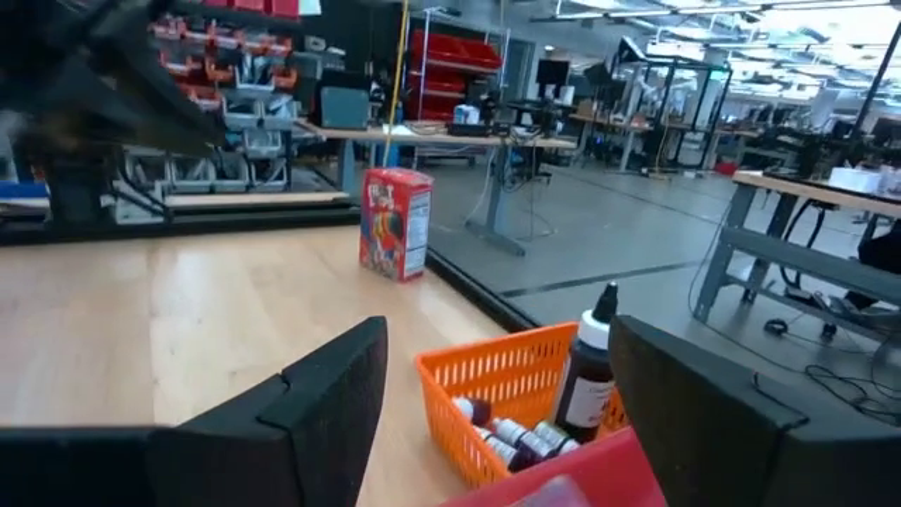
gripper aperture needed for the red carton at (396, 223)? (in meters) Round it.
0.08 meters
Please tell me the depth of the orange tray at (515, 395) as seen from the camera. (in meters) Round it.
0.35 meters
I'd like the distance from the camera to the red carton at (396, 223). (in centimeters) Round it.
51 centimeters
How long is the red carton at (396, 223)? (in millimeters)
125 millimeters
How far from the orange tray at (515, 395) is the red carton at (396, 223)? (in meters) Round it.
0.24 meters
